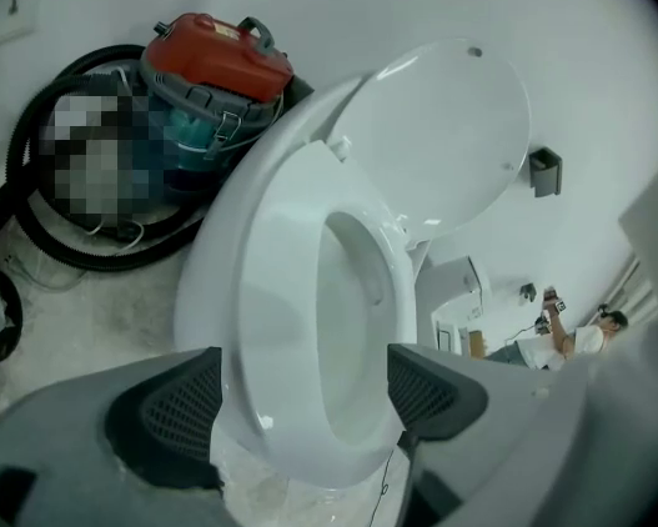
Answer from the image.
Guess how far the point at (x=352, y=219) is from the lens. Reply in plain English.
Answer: Judging by eye, the point at (x=352, y=219) is 31.0 cm from the camera.
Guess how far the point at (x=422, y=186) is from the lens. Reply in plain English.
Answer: Judging by eye, the point at (x=422, y=186) is 35.2 cm from the camera.
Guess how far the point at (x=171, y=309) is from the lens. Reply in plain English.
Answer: Judging by eye, the point at (x=171, y=309) is 39.0 cm from the camera.
